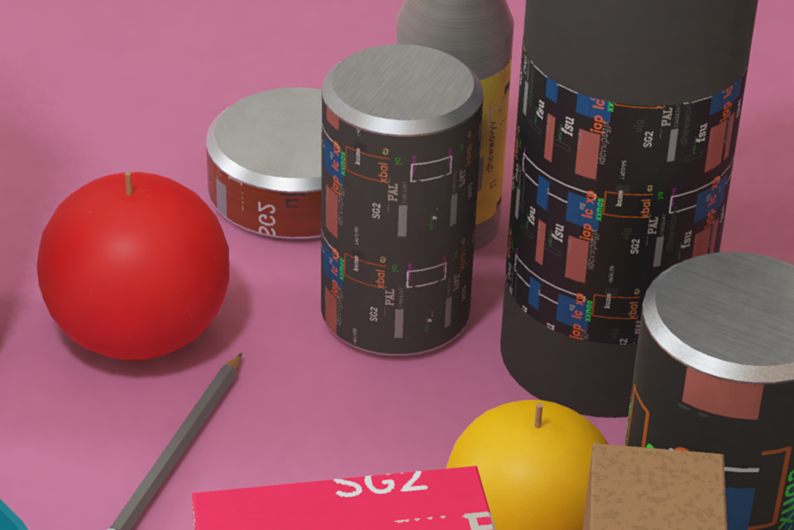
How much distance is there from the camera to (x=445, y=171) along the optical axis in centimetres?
81.1

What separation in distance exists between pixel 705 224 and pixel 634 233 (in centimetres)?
3.3

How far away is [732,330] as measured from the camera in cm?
71.5

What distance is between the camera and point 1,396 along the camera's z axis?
842 mm

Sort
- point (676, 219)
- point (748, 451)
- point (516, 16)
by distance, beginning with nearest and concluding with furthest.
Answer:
point (748, 451) < point (676, 219) < point (516, 16)

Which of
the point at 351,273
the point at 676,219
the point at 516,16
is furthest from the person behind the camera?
the point at 516,16

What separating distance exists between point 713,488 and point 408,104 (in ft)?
0.707

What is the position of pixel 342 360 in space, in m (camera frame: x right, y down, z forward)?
(-0.023, 0.041, 0.866)

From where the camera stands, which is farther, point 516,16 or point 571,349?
point 516,16

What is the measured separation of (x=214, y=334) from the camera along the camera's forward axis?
0.878 meters

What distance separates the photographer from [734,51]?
75.0 cm

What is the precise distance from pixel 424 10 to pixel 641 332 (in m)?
0.202

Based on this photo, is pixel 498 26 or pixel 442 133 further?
pixel 498 26

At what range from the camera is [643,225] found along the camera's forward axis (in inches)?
30.74

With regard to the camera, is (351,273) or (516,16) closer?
(351,273)

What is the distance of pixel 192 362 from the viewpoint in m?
0.863

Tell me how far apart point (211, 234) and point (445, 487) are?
1.086 ft

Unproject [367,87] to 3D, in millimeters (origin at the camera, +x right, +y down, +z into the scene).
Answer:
(-12, -72, 813)

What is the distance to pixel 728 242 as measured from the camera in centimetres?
94.2

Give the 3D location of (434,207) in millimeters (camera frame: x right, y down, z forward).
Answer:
(15, -23, 819)

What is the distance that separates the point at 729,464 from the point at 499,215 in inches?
9.64

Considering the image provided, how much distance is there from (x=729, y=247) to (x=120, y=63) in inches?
13.22

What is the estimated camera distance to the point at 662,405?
0.725 metres
